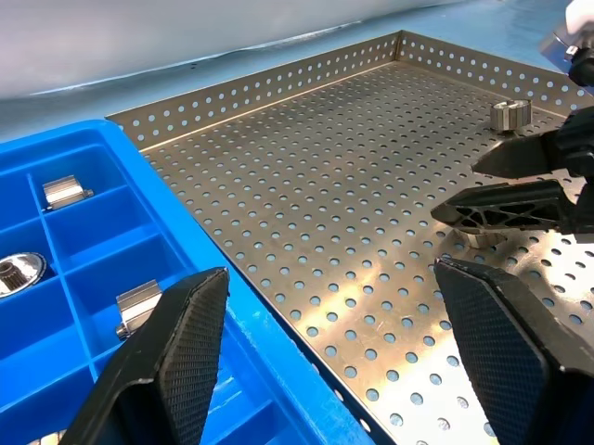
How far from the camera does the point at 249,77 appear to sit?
0.409 metres

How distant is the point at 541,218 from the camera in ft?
0.695

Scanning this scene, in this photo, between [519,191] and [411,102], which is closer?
[519,191]

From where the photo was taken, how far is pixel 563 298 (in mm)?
221

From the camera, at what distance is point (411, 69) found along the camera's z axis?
47.4 cm

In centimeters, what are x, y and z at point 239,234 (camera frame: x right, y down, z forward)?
(-4.1, 0.6, 26.6)

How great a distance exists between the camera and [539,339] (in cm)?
6.3

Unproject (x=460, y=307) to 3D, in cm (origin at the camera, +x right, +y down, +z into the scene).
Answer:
(4.1, 2.1, 9.2)

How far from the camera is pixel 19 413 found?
0.142 meters

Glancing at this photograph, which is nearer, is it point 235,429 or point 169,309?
point 169,309

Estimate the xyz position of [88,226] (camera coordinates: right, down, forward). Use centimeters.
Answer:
(-13.0, 0.0, 22.7)

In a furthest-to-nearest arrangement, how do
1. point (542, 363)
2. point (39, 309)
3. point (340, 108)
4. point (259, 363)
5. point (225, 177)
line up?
1. point (340, 108)
2. point (225, 177)
3. point (39, 309)
4. point (259, 363)
5. point (542, 363)

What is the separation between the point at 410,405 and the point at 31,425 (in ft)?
0.546

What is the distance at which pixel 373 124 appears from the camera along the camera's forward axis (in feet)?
1.224

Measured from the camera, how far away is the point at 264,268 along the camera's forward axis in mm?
244

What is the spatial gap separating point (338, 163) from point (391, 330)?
6.58 inches

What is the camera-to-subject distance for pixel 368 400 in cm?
17.9

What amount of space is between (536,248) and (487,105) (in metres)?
0.223

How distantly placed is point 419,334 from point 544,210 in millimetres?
101

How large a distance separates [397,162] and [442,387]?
0.652ft

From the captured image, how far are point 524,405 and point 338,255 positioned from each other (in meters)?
0.185

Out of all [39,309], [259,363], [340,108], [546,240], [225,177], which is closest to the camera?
[259,363]

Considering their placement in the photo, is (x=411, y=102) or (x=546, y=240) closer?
(x=546, y=240)
